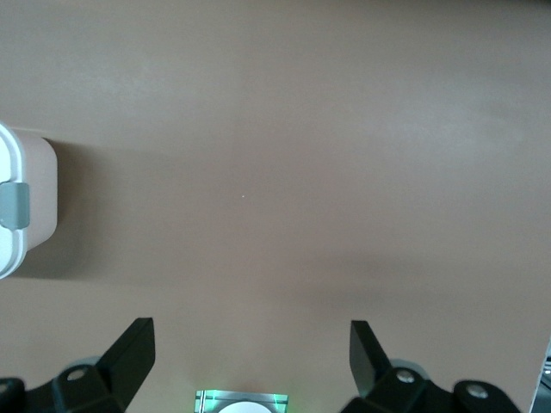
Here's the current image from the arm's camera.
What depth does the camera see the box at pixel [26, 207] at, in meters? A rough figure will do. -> 0.47 m
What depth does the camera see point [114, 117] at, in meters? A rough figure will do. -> 0.59 m
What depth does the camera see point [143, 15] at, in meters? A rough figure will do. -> 0.57 m
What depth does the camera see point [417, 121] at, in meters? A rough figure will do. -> 0.64 m
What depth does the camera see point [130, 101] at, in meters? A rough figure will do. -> 0.59 m
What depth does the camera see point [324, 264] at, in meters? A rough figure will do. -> 0.66 m
